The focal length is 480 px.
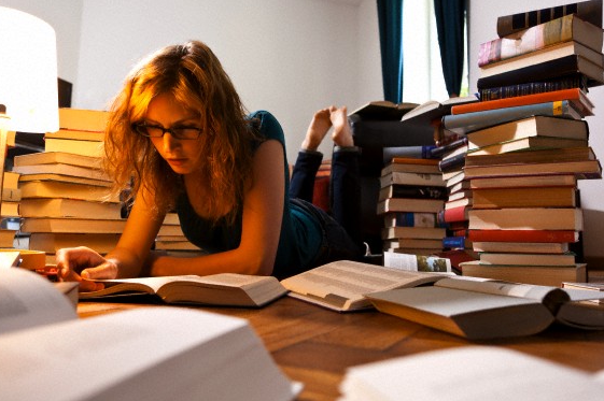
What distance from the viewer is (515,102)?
1.16 meters

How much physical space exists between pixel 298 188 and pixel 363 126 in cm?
45

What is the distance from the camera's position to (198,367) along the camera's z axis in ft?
0.94

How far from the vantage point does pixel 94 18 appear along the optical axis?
4.15 m

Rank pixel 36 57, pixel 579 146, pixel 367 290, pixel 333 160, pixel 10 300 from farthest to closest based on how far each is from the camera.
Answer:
pixel 333 160 > pixel 36 57 > pixel 579 146 > pixel 367 290 > pixel 10 300

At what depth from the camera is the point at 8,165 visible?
10.6 feet

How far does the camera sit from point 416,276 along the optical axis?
0.85 metres

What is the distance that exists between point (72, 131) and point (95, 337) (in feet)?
5.16

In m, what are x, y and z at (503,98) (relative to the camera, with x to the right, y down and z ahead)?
(0.51, -0.26, 1.22)

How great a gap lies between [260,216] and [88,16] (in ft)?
12.3

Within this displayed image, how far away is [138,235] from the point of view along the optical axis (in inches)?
52.1

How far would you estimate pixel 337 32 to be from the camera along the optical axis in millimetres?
4652

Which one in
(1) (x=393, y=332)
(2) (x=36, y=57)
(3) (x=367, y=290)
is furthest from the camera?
(2) (x=36, y=57)

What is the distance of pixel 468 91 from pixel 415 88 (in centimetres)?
92

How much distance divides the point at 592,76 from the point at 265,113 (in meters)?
0.85

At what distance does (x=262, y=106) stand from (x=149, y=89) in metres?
3.45

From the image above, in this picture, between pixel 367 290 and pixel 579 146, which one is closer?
pixel 367 290

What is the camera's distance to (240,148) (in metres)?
1.24

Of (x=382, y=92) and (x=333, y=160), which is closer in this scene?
(x=333, y=160)

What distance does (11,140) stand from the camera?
1.65m

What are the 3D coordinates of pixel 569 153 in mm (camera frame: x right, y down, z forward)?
(625, -111, 1118)

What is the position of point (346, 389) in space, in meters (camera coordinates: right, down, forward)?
(0.02, 0.11, 0.27)

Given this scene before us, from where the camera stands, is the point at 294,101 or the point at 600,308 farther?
the point at 294,101
